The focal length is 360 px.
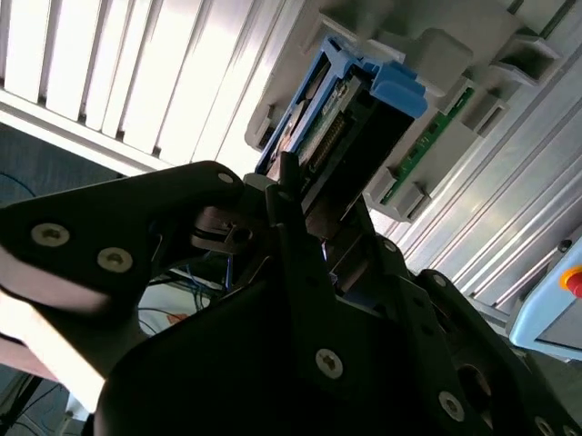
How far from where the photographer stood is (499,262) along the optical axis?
45.0 cm

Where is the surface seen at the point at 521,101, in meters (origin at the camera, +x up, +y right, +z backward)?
(0.112, 0.226, -0.348)

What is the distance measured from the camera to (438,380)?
0.246 feet

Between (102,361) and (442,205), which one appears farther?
(442,205)

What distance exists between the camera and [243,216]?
0.358 feet

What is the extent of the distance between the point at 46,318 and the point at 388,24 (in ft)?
1.10

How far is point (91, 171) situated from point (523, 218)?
1380 mm

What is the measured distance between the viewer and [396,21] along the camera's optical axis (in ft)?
1.02

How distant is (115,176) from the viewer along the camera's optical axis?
134.1 centimetres

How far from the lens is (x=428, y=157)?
1.218 feet

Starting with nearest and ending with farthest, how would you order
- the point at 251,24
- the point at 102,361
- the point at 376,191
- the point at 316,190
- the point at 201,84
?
1. the point at 102,361
2. the point at 316,190
3. the point at 251,24
4. the point at 201,84
5. the point at 376,191

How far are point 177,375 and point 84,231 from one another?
0.117 feet

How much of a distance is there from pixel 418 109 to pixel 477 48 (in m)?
0.27

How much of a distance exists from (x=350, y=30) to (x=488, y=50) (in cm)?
12.8

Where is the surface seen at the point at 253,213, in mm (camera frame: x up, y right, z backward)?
(1, -11, -112)

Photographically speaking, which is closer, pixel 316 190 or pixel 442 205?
pixel 316 190

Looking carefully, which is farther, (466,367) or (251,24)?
(251,24)

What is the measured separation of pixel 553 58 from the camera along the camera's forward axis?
29.1 centimetres

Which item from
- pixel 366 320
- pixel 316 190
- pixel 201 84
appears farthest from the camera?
pixel 201 84

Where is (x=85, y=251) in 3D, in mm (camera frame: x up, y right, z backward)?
(-7, -40, -70)

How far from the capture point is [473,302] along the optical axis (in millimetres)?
486

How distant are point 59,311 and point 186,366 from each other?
0.091 feet

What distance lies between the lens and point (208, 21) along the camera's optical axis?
32.0 cm
